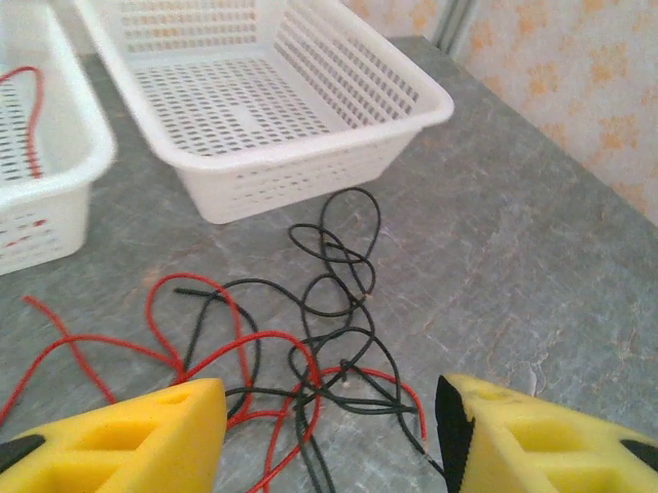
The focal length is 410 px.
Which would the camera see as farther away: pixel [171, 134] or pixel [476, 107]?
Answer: pixel [476, 107]
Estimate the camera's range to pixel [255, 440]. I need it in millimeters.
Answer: 255
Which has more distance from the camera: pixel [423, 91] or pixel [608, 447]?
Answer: pixel [423, 91]
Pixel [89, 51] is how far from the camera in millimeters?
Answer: 480
